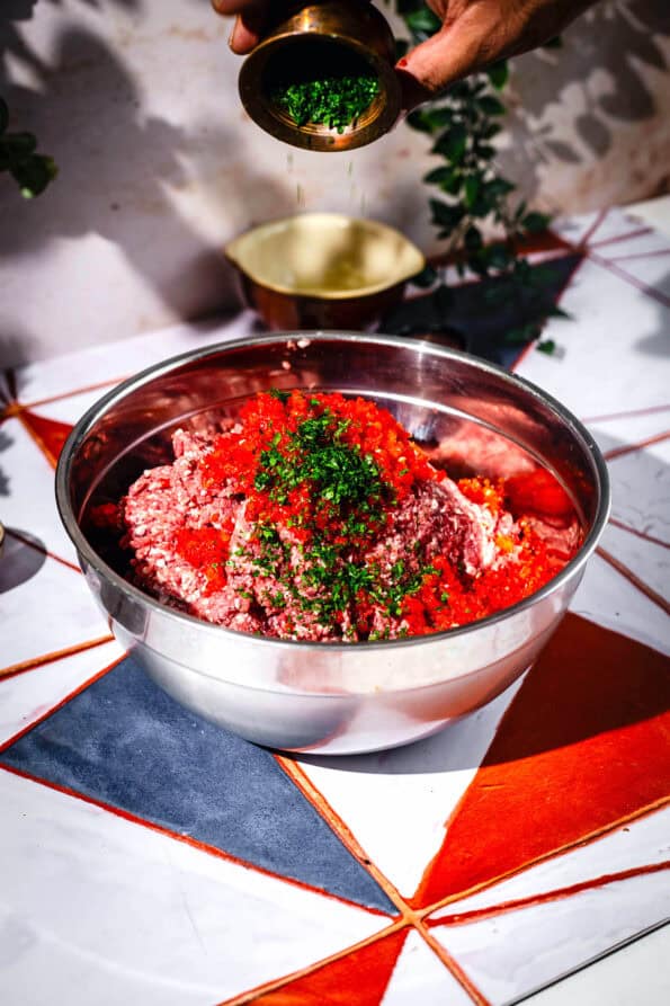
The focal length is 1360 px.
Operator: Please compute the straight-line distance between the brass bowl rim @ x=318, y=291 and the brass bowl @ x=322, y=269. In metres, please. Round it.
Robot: 0.08 m
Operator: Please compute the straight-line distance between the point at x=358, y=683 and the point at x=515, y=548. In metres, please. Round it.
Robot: 0.16 m
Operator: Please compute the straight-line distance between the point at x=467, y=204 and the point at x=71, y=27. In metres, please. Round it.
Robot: 0.32 m
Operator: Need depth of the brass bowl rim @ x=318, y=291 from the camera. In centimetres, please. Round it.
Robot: 94 cm
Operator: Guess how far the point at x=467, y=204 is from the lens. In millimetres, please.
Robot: 1023 mm
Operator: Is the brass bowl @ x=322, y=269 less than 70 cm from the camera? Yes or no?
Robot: no
